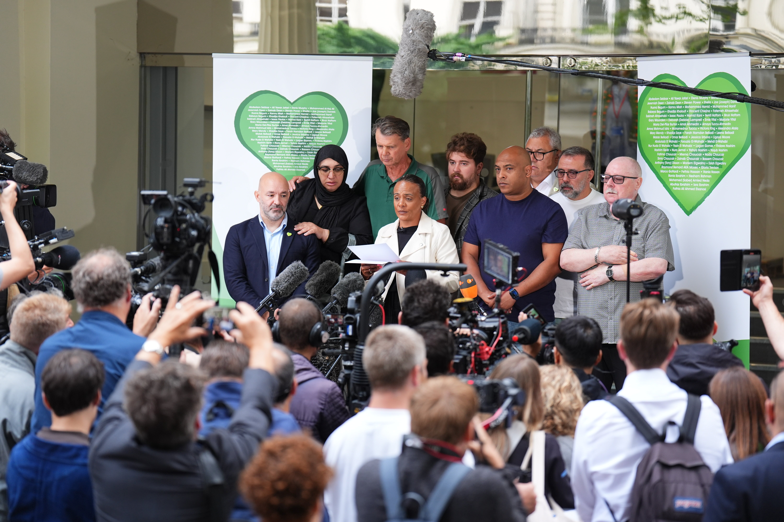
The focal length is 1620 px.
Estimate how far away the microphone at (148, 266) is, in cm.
639.5
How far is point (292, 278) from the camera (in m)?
8.984
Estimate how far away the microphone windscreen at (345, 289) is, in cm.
906.2
